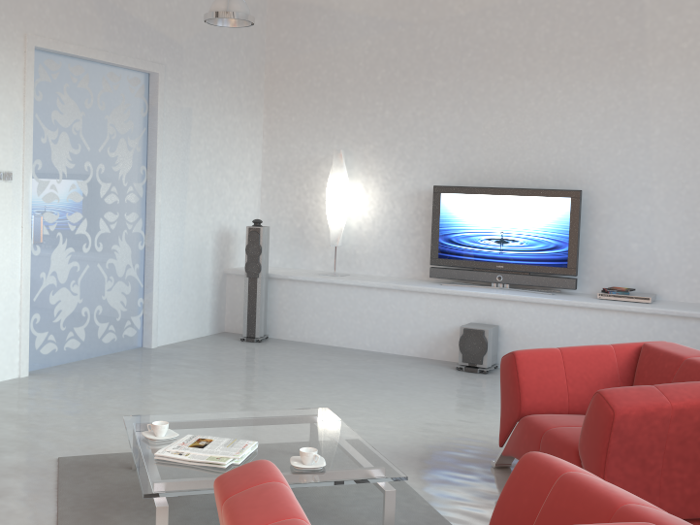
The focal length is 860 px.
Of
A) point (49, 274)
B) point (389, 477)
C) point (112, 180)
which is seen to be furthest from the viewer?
point (112, 180)

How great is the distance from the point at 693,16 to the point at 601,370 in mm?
4057

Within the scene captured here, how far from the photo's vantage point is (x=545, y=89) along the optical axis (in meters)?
7.83

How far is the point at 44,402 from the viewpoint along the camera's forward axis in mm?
5726

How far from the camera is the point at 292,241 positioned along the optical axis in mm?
9094

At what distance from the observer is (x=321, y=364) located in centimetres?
737

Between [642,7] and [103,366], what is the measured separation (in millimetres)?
5461

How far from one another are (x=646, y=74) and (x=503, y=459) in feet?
13.7

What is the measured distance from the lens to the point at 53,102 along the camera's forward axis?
21.7 ft

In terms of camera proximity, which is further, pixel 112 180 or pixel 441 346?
pixel 441 346

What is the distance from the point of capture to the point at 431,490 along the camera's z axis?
4365mm

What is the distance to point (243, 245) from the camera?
902 cm

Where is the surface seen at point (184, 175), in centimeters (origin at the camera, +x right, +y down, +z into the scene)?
(-155, -82, 802)

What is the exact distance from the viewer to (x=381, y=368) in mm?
7320

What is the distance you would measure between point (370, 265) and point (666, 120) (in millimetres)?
3078

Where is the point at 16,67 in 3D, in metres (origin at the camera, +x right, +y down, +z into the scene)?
(-2.43, -1.42, 6.16)

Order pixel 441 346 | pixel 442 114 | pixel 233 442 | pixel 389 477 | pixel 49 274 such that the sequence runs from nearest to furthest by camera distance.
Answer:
pixel 389 477
pixel 233 442
pixel 49 274
pixel 441 346
pixel 442 114

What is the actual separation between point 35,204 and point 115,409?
1.89 meters

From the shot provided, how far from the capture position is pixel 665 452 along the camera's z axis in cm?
369

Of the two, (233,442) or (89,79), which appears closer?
(233,442)

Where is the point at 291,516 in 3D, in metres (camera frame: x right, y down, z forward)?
(-0.14, 0.60, 2.04)

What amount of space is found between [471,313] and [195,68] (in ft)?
11.3

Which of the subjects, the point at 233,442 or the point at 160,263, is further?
the point at 160,263
